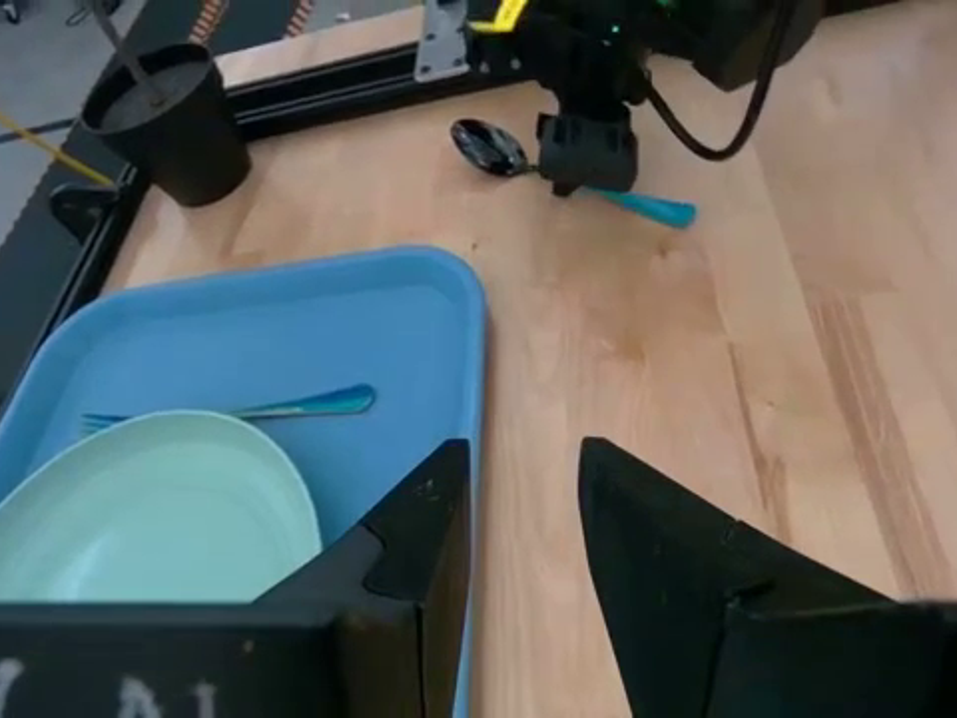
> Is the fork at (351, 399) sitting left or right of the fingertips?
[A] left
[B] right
[A]
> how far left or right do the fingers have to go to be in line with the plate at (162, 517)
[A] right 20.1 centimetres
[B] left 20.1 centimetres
[B]
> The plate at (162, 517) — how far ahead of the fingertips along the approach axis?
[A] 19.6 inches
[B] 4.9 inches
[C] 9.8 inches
[C]
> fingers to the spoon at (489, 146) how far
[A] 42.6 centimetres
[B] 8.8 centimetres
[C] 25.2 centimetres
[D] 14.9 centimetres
[A]
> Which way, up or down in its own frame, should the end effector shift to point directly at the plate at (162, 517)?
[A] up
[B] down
[B]
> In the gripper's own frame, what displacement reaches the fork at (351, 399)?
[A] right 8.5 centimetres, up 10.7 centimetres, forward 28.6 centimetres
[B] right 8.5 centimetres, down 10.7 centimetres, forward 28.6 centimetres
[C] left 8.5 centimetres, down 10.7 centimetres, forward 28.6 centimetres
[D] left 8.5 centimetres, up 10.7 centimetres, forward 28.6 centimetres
[C]
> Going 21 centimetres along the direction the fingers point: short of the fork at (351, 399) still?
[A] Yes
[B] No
[A]
